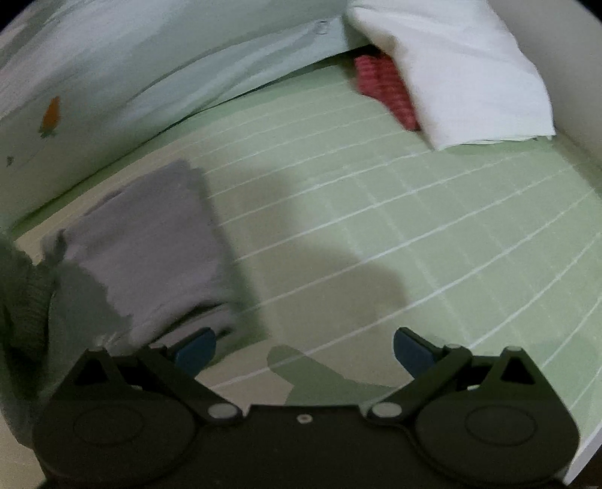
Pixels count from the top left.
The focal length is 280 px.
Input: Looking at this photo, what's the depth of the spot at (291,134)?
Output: Roughly 30.6 cm.
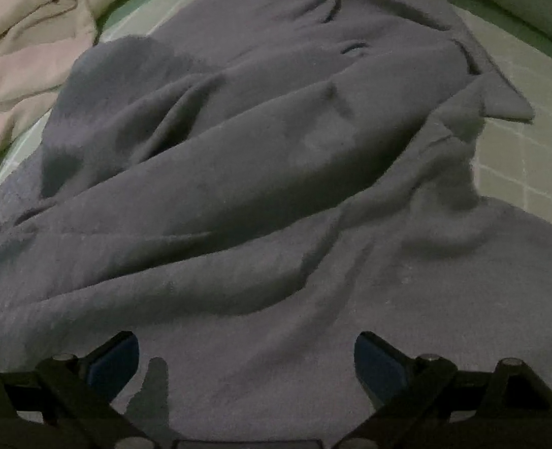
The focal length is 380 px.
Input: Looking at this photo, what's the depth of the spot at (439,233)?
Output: Roughly 17.4 cm.
